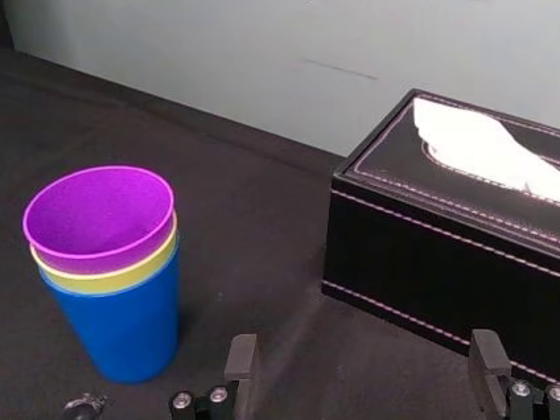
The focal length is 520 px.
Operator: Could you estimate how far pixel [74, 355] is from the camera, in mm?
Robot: I'd estimate 307 mm.
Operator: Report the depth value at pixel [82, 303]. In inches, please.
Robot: Maybe 9.3 in.
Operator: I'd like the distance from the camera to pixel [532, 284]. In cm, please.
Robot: Around 24.7 cm.
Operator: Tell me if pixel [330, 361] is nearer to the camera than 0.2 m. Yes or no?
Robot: no
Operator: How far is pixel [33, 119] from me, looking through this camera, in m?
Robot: Approximately 0.502 m.
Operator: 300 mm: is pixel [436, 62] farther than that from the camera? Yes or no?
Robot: yes
